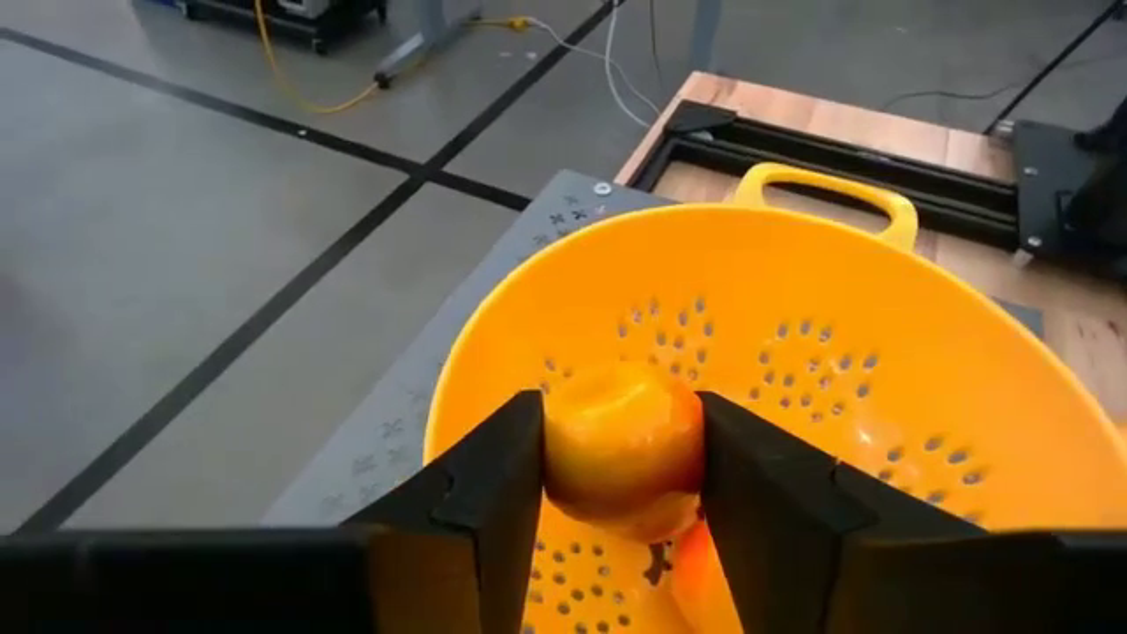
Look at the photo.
If this photo were cropped to just its right half, would most of the yellow perforated bowl near (788,309) survive the crop?
yes
To fix the centring error on the yellow perforated bowl near (788,309), should the camera be rotated left or right?
right
